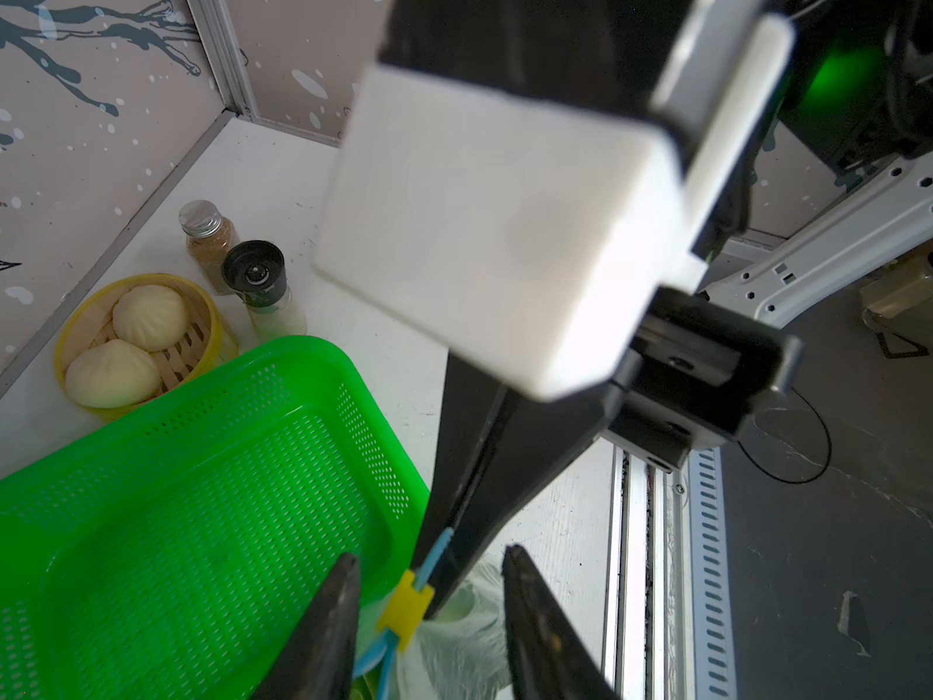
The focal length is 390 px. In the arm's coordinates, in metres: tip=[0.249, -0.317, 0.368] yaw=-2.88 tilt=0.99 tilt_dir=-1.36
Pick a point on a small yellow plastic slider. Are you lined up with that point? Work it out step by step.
Small yellow plastic slider: at (407, 608)
Spot straight below the gripper: (424, 566)
Offset right in the picture ≈ -0.003 m
Offset up in the picture ≈ -0.008 m
Picture right, in the arm's axes = (cos(yaw), sin(yaw)) = (cos(-2.88), sin(-2.88)) = (-0.966, -0.259)
Picture up, in the arm's axes = (-sin(yaw), cos(yaw)) = (0.259, -0.966)
Move = offset right × picture right + offset up × picture up = -0.003 × (-0.966, -0.259) + (-0.008) × (0.259, -0.966) = (0.001, 0.009) m
New position = tip + move = (0.249, -0.317) + (0.001, 0.009) = (0.250, -0.308) m
Length of the move = √(0.001² + 0.009²) = 0.009 m
Lined up (within 0.02 m)? 0.009 < 0.02, so yes
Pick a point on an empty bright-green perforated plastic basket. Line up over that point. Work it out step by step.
Empty bright-green perforated plastic basket: at (209, 497)
Spot straight below the gripper: (424, 566)
Offset right in the picture ≈ -0.208 m
Offset up in the picture ≈ 0.073 m
Picture right, in the arm's axes = (cos(yaw), sin(yaw)) = (cos(-2.88), sin(-2.88)) = (-0.966, -0.259)
Picture up, in the arm's axes = (-sin(yaw), cos(yaw)) = (0.259, -0.966)
Move = offset right × picture right + offset up × picture up = -0.208 × (-0.966, -0.259) + 0.073 × (0.259, -0.966) = (0.220, -0.017) m
New position = tip + move = (0.249, -0.317) + (0.220, -0.017) = (0.469, -0.334) m
Length of the move = √(0.220² + (-0.017)²) = 0.221 m
Lined up before the move (within 0.02 m)? 0.221 ≥ 0.02, so no
